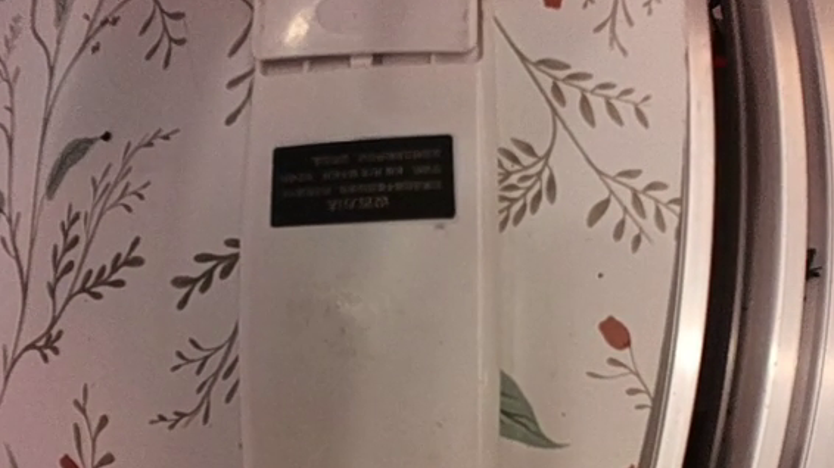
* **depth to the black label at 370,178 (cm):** 9.5
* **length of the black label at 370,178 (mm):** 36
